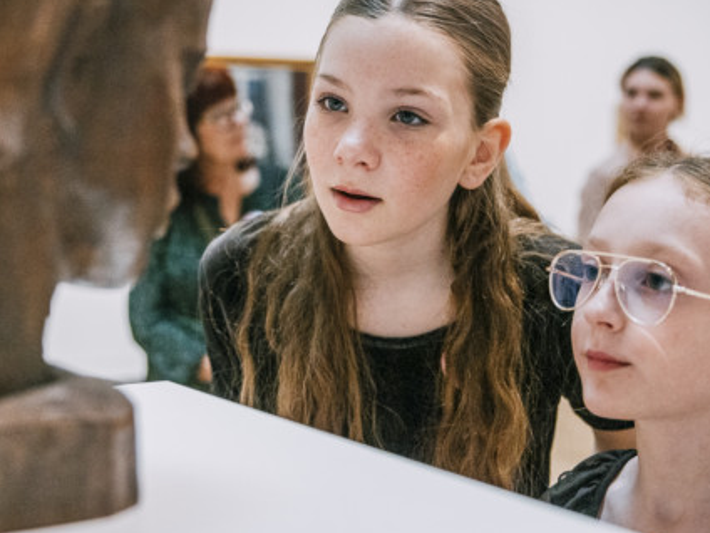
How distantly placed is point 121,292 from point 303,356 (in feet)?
5.41

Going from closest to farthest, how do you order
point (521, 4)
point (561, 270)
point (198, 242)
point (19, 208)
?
1. point (19, 208)
2. point (561, 270)
3. point (198, 242)
4. point (521, 4)

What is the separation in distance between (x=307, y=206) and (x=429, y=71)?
1.25ft

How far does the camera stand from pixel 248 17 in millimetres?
3498

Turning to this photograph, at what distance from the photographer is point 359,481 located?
109 cm

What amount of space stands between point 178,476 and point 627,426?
865 millimetres

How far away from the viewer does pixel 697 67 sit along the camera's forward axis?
454cm

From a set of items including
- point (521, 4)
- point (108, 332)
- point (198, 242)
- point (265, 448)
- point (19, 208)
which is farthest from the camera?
point (521, 4)

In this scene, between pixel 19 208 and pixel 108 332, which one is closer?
pixel 19 208

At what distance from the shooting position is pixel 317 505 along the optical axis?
1.02m

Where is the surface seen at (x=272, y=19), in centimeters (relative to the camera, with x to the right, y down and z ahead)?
(-23, -69, 353)

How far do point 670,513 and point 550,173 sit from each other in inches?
113

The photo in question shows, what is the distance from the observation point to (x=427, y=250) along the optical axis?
179 centimetres

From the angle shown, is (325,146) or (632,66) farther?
(632,66)

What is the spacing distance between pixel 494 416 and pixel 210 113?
150cm

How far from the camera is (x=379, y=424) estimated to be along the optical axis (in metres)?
1.77

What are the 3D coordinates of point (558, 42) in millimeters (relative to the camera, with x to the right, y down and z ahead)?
(666, -732, 4181)

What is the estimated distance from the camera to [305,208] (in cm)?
189

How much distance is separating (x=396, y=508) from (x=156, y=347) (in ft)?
5.61

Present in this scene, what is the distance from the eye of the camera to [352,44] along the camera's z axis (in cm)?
159

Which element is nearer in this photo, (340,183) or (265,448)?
(265,448)

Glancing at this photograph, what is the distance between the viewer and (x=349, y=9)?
1656mm

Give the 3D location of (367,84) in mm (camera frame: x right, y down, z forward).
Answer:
(16, -225, 1569)
